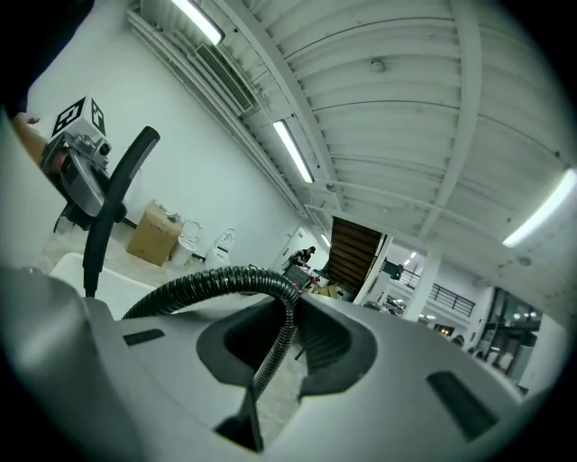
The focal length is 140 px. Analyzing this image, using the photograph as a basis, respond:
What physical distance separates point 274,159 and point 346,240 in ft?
9.015

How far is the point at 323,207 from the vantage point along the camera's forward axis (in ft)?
10.554

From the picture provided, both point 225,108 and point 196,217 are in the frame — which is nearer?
point 225,108

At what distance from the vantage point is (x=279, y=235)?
416.9 cm

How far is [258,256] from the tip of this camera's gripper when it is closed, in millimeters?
3925

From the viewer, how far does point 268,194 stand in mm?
3375

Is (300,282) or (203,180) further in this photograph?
(300,282)

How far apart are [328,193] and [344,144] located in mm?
1391

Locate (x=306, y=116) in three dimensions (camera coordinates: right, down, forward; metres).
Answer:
(0.207, -1.392, 1.405)

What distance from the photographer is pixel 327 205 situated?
3304 millimetres

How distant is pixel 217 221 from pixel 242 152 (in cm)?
156.0

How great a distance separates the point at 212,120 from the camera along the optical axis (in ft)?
6.181

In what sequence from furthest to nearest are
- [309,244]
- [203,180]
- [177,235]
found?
[309,244] → [203,180] → [177,235]

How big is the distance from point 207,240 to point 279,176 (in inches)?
82.79

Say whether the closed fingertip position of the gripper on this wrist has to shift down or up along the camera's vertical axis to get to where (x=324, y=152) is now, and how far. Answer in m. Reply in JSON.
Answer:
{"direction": "up", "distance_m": 1.193}

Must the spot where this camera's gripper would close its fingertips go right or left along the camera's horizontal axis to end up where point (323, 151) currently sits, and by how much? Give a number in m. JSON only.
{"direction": "right", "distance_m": 0.489}

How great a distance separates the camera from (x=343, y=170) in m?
2.089

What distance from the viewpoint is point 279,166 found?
3.180 m

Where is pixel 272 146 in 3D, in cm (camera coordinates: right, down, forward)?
(-36.9, -173.0, 259.6)

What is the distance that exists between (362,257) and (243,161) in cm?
365.4

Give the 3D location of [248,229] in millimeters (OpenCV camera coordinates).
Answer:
(-1046, 17, 3312)

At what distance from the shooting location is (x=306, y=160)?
2.375m

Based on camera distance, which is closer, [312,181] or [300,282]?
[312,181]

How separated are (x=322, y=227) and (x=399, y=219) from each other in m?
2.513

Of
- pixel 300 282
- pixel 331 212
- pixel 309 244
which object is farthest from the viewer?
pixel 309 244

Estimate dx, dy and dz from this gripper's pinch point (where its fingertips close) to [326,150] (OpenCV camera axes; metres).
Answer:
(0.556, -1.238, 1.742)

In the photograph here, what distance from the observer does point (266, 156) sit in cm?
258.2
